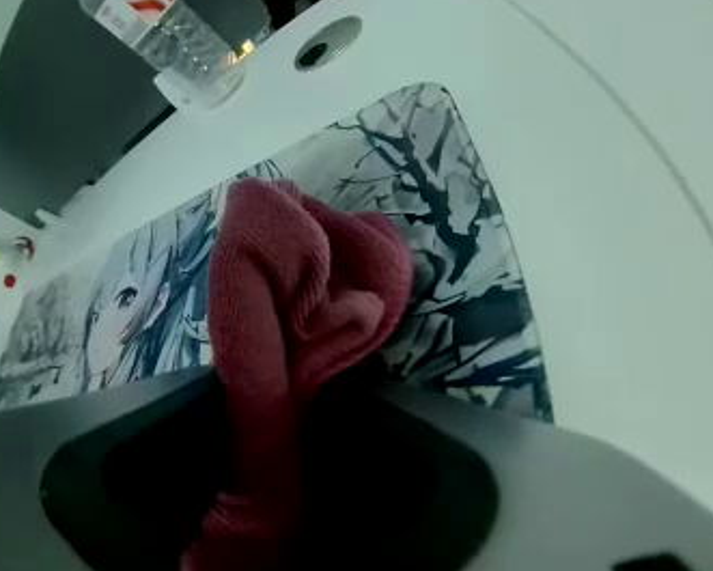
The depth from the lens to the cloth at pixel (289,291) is 93 millimetres.
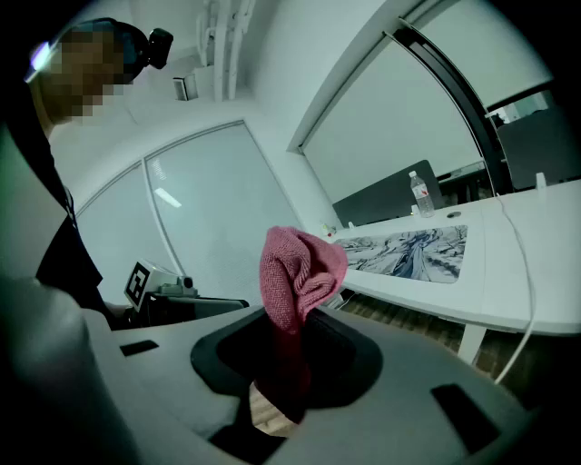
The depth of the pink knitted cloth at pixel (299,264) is 93 millimetres.
